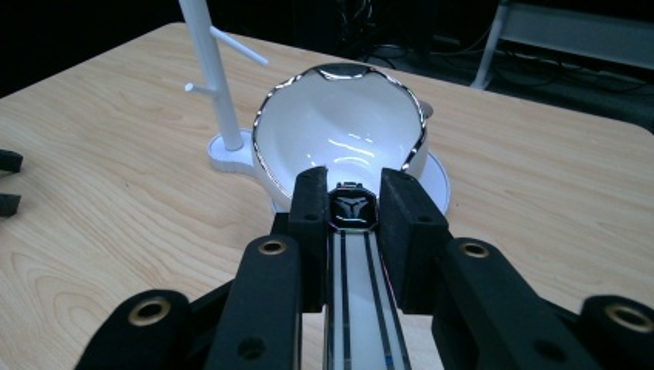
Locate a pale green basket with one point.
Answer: This photo doesn't show any pale green basket.
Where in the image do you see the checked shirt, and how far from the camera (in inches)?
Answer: I can't answer that: there isn't a checked shirt in the photo.
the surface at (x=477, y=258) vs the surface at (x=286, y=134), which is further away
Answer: the surface at (x=286, y=134)
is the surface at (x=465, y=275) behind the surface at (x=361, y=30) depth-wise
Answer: no
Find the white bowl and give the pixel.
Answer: (x=340, y=131)
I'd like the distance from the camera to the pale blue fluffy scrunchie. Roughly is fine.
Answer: No pale blue fluffy scrunchie in view, so I can't say.
